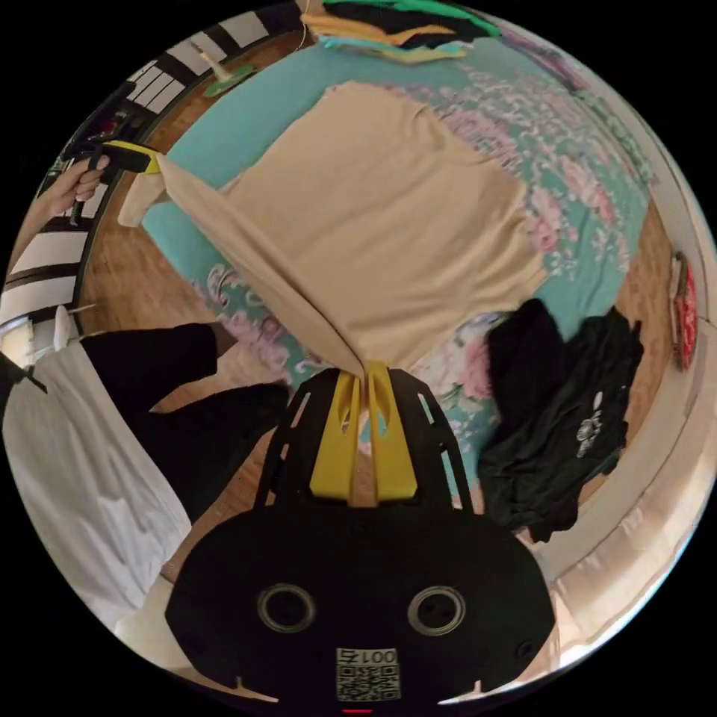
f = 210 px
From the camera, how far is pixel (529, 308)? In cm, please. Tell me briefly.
It's roughly 30 cm from the lens.
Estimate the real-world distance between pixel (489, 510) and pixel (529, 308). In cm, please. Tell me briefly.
Approximately 54 cm.
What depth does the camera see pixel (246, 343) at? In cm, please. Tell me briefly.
Roughly 35 cm.
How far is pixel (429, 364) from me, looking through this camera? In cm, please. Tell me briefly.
36 cm, roughly.
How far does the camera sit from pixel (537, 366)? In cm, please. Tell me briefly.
About 31 cm.
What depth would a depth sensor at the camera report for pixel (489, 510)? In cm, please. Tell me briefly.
45 cm or so.
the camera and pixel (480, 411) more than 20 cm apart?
Yes
